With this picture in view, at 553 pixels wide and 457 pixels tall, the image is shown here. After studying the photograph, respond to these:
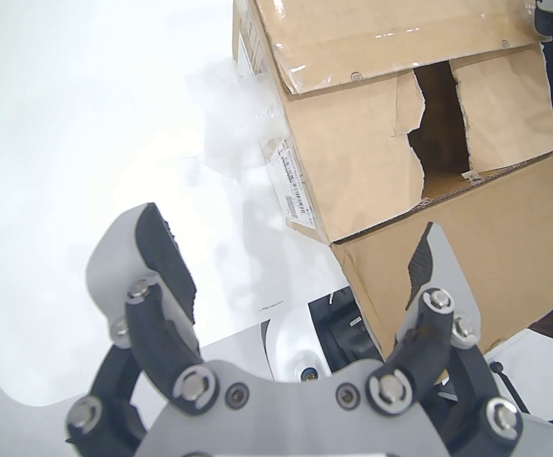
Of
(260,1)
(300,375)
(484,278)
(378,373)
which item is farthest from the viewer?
(300,375)

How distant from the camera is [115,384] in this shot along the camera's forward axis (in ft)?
0.24

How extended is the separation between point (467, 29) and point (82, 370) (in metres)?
0.58

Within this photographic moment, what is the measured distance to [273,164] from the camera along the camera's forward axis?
0.31 m

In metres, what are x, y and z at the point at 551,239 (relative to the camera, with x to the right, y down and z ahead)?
(0.258, 0.012, 0.215)

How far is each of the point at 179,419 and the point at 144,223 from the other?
0.07 m

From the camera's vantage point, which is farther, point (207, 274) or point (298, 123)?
point (207, 274)

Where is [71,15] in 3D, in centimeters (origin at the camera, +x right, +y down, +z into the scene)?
(-24.7, -25.2, 28.7)

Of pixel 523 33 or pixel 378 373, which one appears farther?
pixel 523 33

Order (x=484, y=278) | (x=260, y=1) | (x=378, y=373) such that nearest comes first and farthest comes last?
(x=378, y=373)
(x=260, y=1)
(x=484, y=278)

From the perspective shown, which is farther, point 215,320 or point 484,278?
point 215,320

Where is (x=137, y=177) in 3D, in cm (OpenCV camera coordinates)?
(-17.3, -6.4, 32.8)

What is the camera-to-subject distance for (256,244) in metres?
0.37

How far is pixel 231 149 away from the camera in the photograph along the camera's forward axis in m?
0.34

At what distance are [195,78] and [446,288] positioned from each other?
0.36 m

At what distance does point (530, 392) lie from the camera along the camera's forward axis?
1.37 m

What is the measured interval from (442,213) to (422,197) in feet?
0.09

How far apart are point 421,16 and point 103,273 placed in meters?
0.29

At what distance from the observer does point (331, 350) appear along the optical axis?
32.02 inches

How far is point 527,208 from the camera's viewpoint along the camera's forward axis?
223mm

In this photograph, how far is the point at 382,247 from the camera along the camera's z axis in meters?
0.22

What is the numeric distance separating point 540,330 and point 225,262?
1075mm

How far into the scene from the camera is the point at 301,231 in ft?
1.05
